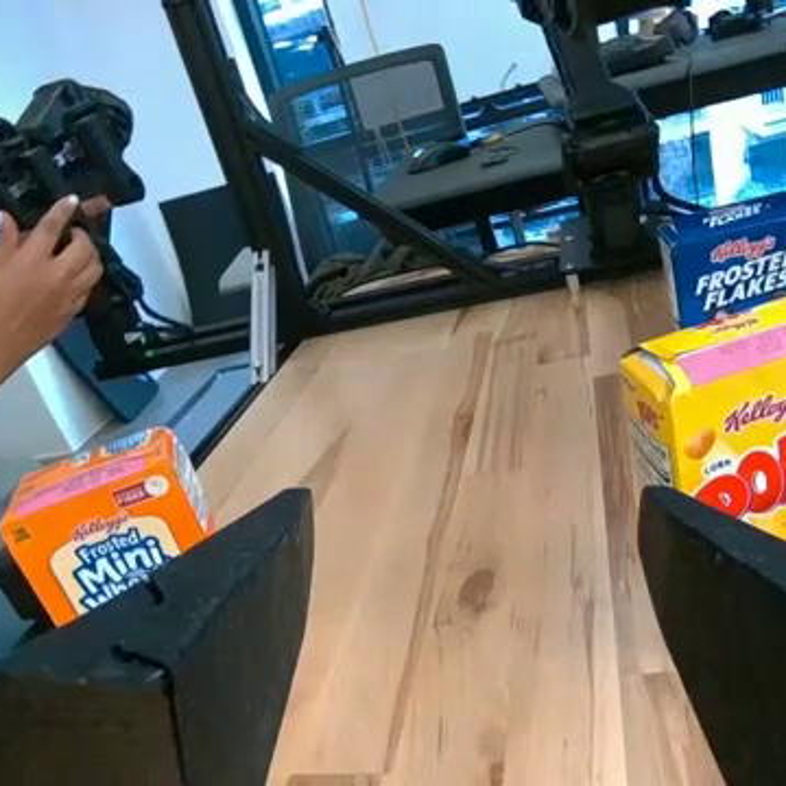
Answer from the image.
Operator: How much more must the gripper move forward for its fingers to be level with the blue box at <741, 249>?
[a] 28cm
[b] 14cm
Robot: [a]
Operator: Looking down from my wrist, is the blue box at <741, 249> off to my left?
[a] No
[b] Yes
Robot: [a]
